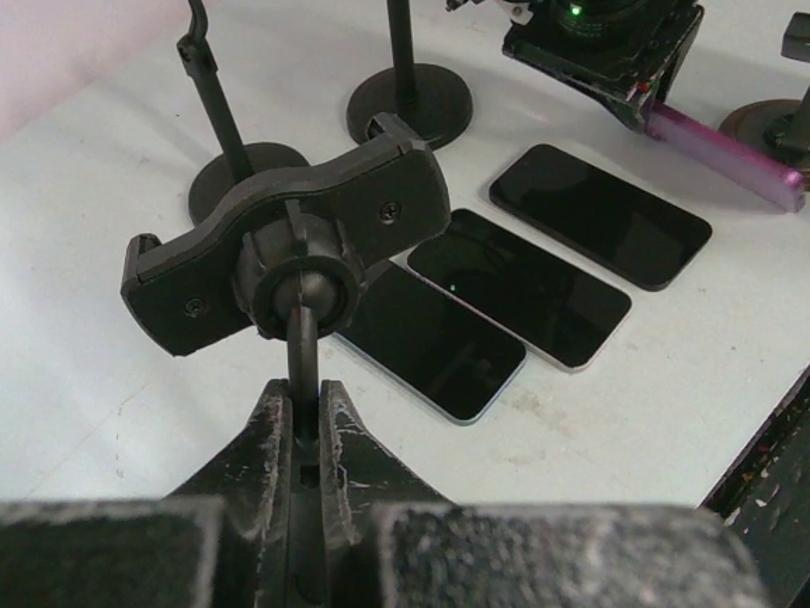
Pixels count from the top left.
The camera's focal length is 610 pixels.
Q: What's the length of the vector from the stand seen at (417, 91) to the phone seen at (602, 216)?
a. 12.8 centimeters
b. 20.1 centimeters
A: b
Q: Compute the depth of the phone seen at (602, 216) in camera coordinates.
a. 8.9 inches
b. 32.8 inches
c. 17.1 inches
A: c
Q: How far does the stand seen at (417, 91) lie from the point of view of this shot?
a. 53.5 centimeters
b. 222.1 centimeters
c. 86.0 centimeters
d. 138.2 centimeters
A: a
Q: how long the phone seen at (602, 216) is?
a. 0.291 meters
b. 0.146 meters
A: b
